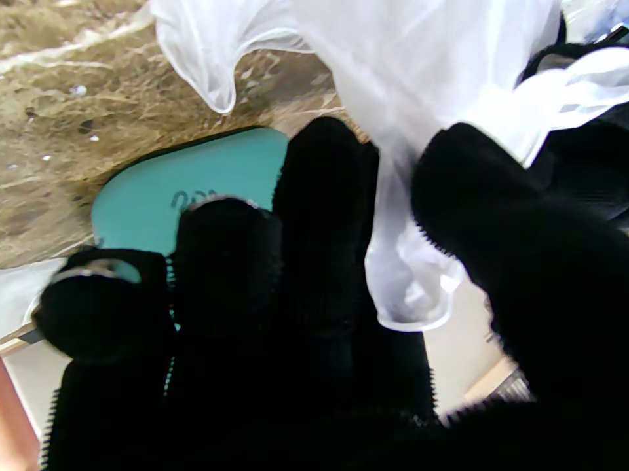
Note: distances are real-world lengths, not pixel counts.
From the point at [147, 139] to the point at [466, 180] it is 17.9 centimetres.
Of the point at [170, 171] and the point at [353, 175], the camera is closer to the point at [353, 175].
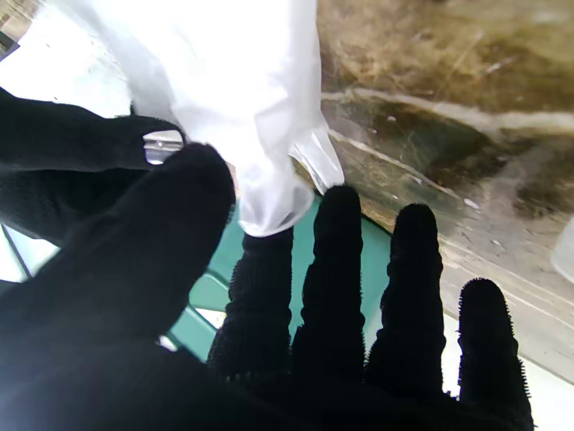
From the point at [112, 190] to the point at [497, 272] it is 21.0 centimetres.
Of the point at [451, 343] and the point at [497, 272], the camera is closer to the point at [497, 272].
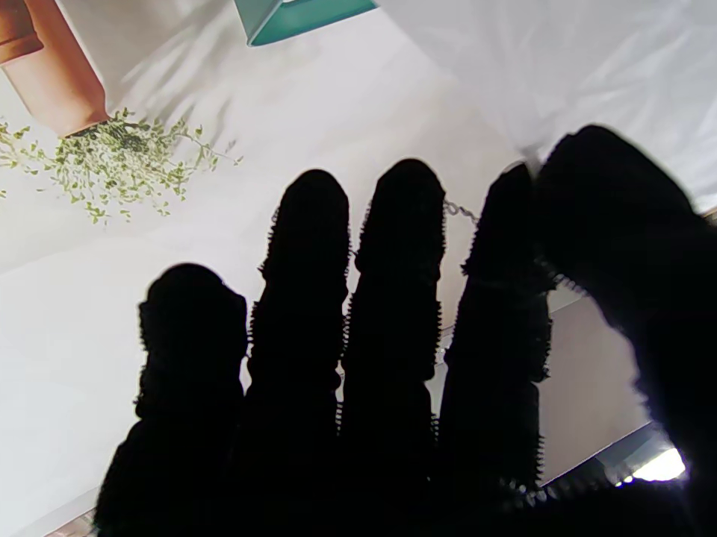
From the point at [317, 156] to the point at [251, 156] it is 8.9 centimetres.
